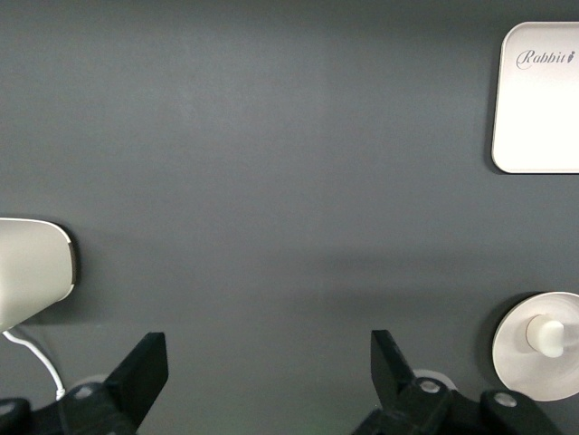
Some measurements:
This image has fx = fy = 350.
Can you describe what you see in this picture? My black gripper fingers are at the bottom edge, above a plain grey surface with a white rounded rectangular item, a white round item with a knob, and a white object with a curved white strip or cord at the left.
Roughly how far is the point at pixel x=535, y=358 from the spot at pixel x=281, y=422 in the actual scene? The distance is about 46.7 cm.
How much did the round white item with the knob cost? I can't tell its price from a photo.
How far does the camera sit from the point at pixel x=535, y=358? Roughly 61.6 cm from the viewpoint.
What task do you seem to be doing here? I can't tell for sure, as my gripper isn't visibly holding anything and only a few white items are around the grey surface.
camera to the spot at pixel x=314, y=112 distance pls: 54.6 cm.
